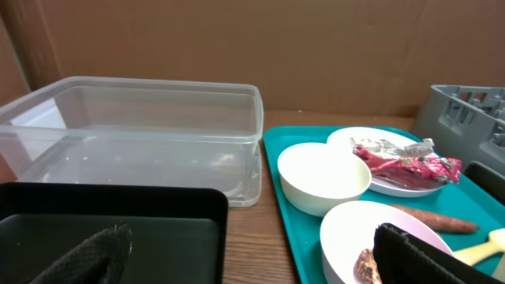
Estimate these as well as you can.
Q: lateral offset of the red snack wrapper from the end effector's fingertips.
About 21.8 cm right.
What distance along the pointing axis separates the jaws from the red snack wrapper?
About 21.4 cm, forward only.
